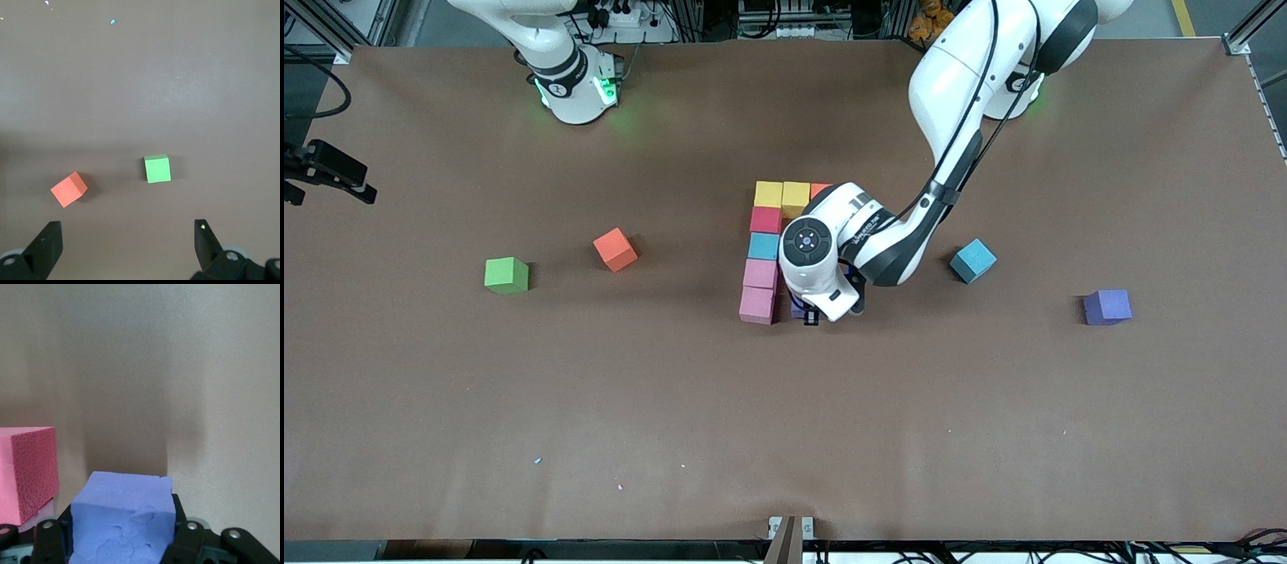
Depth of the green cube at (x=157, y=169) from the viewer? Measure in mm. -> 563
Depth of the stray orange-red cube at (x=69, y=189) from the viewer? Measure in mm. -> 581
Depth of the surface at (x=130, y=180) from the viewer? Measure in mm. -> 630
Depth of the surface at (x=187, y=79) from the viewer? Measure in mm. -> 593
